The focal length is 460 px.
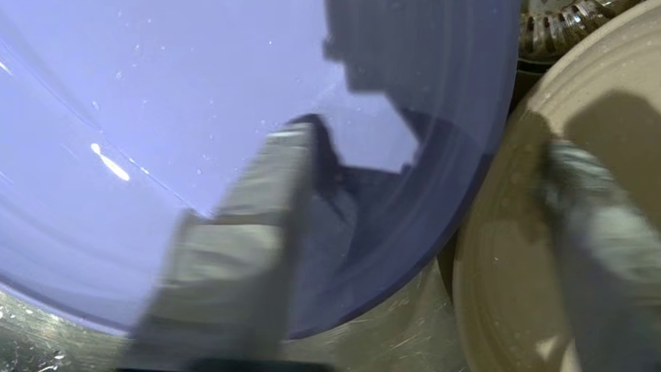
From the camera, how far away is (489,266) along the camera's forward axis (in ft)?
0.556

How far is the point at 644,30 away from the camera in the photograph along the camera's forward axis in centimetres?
13.6

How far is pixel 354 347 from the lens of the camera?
0.637 ft

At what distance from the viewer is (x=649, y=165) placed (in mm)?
158

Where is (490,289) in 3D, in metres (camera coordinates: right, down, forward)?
(0.061, 0.040, 0.173)

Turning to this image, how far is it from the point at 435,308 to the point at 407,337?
0.017m

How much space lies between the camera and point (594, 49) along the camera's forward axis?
136mm

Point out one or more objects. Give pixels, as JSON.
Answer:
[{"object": "drain strainer", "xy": [587, 1]}, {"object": "lavender plate", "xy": [137, 93]}]

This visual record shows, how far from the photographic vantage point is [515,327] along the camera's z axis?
0.179 meters

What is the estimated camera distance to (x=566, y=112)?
0.493ft

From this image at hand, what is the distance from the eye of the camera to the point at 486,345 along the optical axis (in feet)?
0.571

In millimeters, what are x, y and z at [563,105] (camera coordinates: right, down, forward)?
(79, -27, 149)
